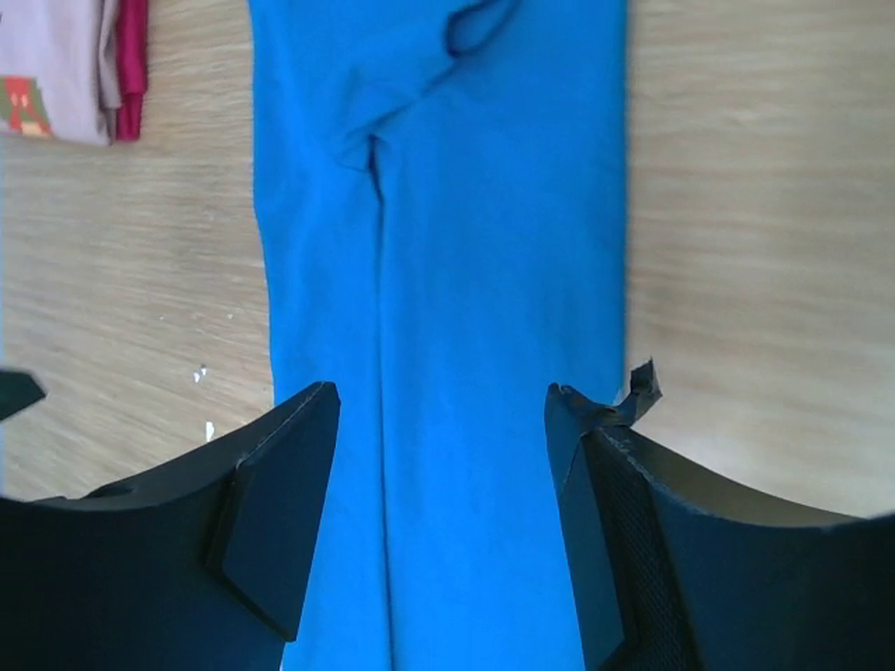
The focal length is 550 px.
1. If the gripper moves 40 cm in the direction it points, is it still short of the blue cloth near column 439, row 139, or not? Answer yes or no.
no
